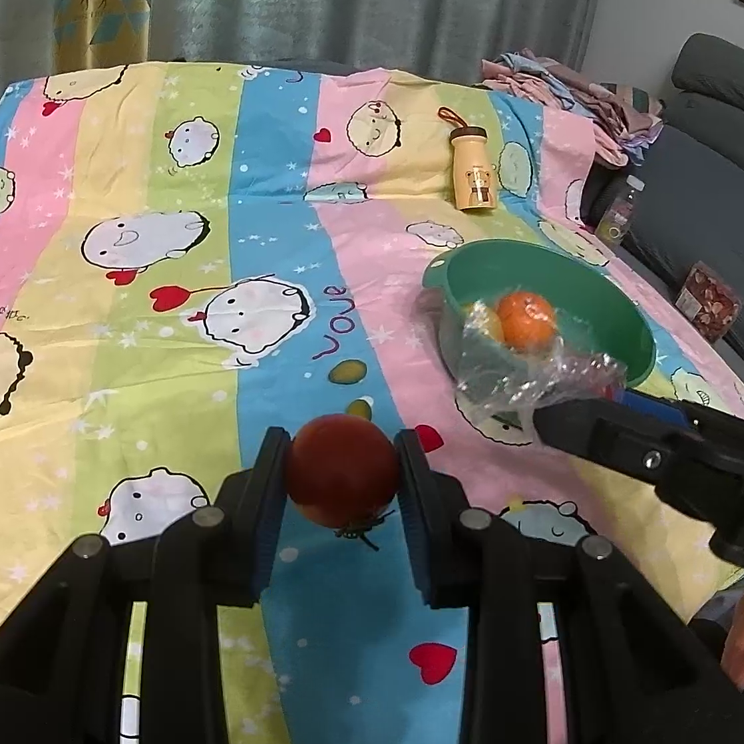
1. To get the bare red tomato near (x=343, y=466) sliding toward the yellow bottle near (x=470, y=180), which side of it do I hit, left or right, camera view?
Left.
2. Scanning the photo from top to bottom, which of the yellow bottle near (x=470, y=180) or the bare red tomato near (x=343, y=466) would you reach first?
The yellow bottle.
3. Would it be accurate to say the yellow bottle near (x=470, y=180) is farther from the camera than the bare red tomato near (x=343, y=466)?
Yes.
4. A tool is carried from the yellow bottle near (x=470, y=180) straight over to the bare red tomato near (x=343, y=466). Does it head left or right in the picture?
Left.
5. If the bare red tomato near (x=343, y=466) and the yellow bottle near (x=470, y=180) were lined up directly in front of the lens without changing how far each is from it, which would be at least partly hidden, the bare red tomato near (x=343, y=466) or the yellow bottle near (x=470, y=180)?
The yellow bottle.
